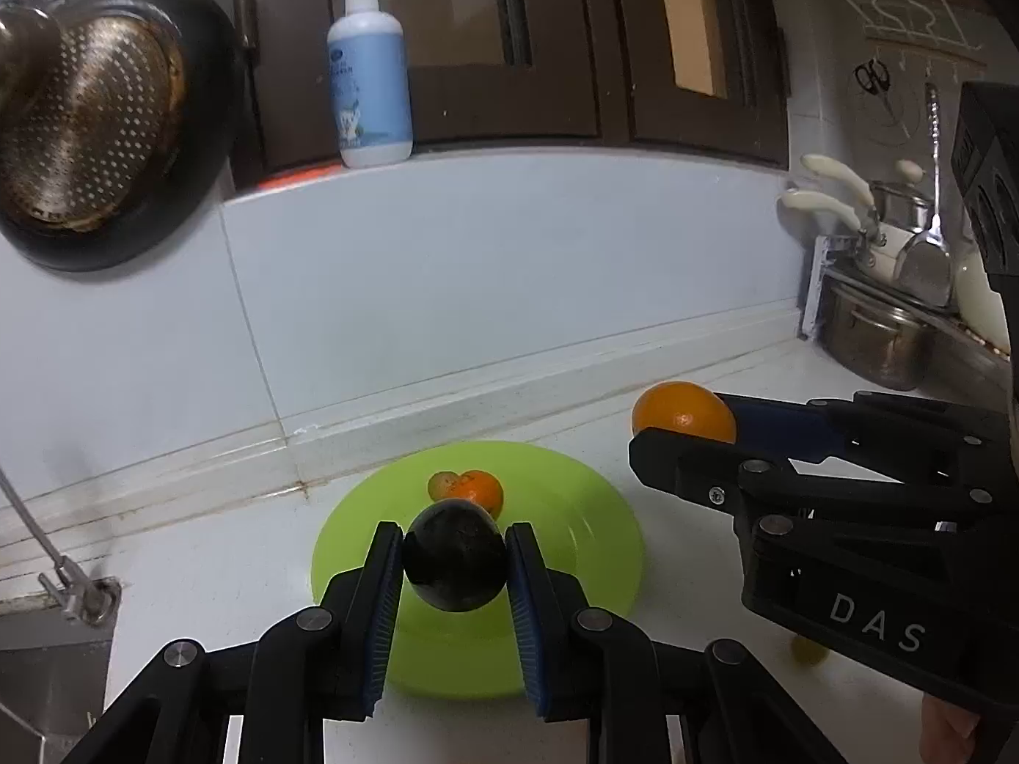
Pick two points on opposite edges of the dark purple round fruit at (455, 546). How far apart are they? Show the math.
Actual size ~ 2.9 cm
Edge pixels: (455, 499), (455, 611)
Size in the image = 611 - 499 = 112 px
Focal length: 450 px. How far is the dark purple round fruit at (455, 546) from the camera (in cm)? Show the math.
Depth = focal length * actual size / size in the image = 450 * 2.9 / 112 = 11.7 cm
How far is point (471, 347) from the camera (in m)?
0.391
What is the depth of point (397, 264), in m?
0.333
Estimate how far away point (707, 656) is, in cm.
6.3
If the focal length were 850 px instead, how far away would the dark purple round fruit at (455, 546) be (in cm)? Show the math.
Depth = focal length * actual size / size in the image = 850 * 2.9 / 112 = 22.0 cm
